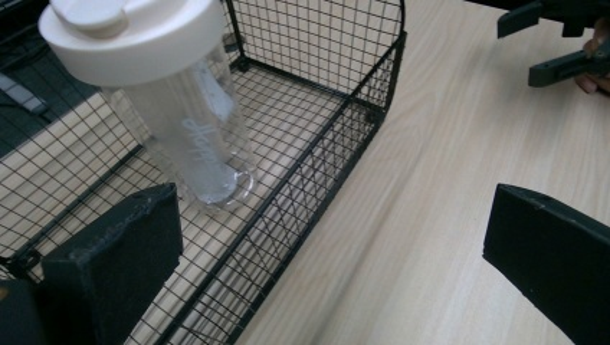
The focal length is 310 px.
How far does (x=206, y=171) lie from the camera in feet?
0.740

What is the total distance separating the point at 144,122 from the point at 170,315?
155mm

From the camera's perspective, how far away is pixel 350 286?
24.7 cm

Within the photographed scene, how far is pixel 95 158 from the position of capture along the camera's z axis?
1.105ft

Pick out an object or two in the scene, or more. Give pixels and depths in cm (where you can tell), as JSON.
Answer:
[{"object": "bottle", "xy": [179, 114], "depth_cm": 17.4}, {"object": "basket", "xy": [324, 151]}]

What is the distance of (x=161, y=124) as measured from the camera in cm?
17.6

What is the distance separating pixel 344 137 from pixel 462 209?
5.20 inches

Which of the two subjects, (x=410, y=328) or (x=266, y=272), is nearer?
(x=410, y=328)

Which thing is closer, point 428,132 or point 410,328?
point 410,328

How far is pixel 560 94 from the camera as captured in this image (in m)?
0.343

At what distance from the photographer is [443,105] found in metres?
0.347

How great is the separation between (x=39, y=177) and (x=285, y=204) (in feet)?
0.872

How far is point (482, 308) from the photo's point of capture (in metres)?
0.231

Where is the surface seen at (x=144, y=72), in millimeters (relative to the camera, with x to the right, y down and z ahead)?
(-74, -46, 143)

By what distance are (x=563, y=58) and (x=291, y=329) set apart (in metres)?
0.329

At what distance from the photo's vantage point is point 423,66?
38.6cm

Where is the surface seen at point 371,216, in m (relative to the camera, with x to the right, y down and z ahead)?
(0.060, 0.039, 0.280)

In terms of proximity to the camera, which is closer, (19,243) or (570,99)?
(19,243)
